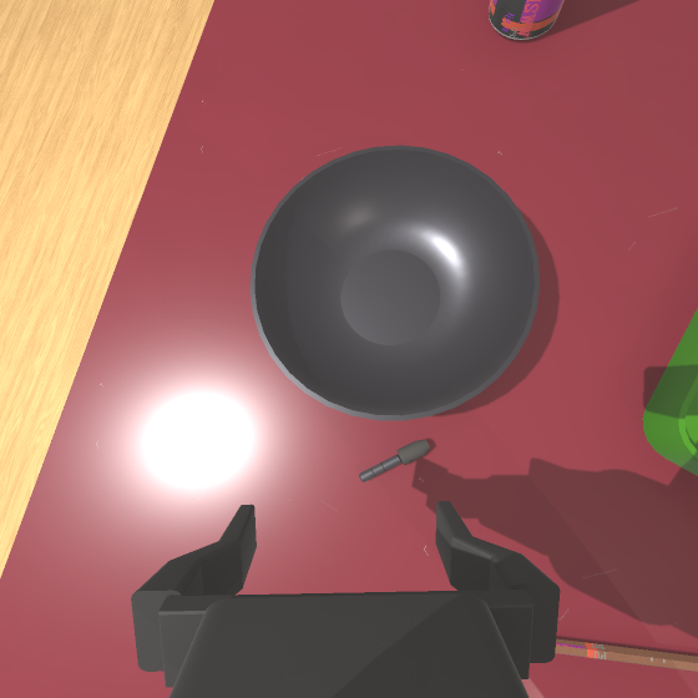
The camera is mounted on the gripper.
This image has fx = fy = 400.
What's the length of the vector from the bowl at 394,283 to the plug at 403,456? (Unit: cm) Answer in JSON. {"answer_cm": 12.1}
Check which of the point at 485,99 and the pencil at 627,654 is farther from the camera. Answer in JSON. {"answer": "point at 485,99"}
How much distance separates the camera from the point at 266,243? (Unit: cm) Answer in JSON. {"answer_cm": 26.3}
